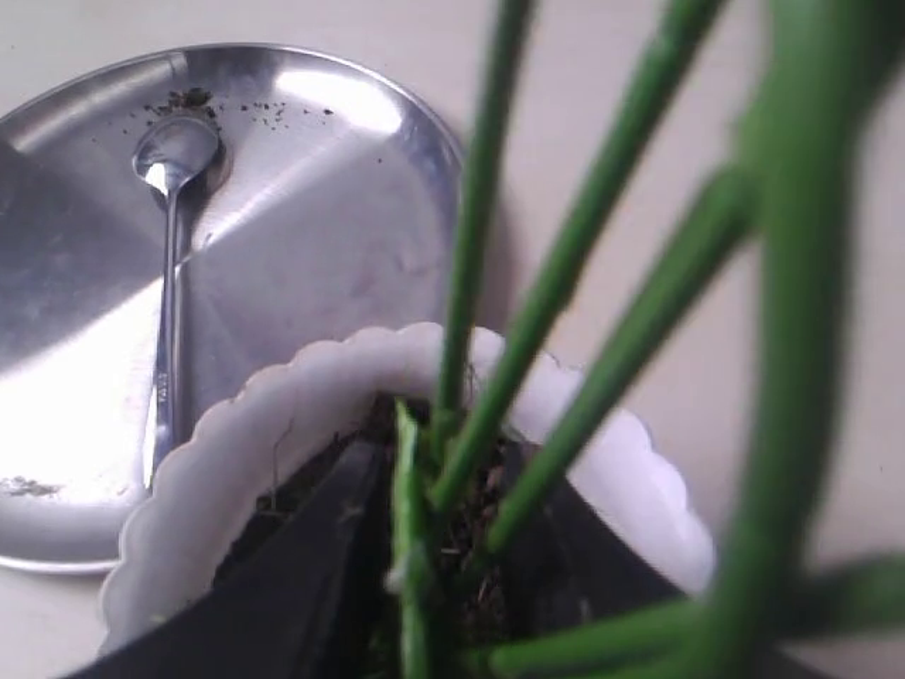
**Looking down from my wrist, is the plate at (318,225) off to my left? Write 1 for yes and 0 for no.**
1

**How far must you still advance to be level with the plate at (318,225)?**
Roughly 0.162 meters.

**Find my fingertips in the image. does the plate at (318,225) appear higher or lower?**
Higher.

